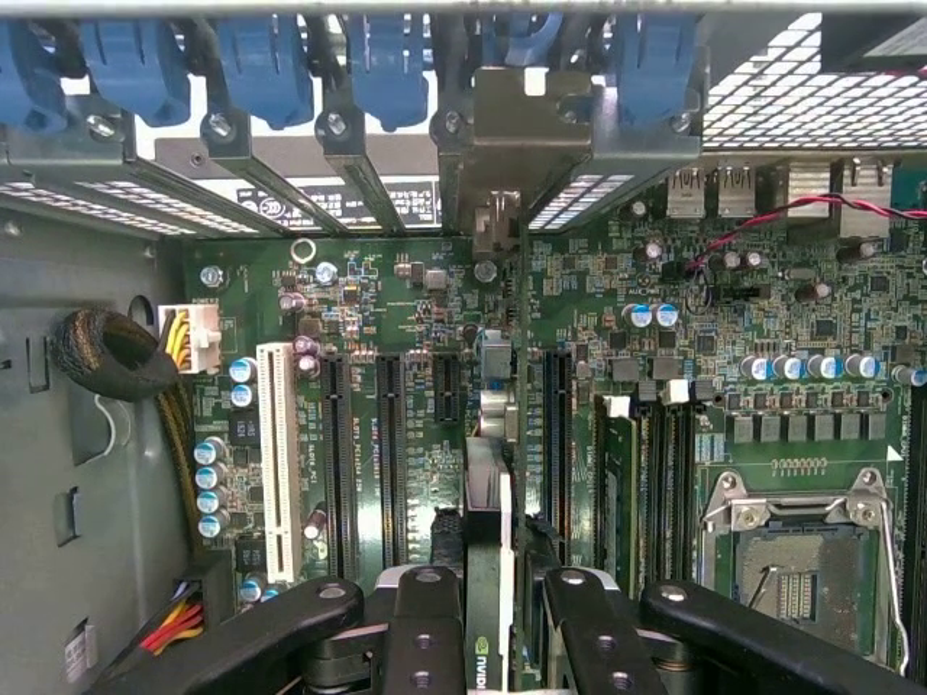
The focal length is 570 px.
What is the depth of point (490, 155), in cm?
10.4
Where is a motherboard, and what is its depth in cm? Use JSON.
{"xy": [713, 437], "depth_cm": 21.8}
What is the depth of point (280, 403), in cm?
20.2
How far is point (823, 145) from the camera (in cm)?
17.1
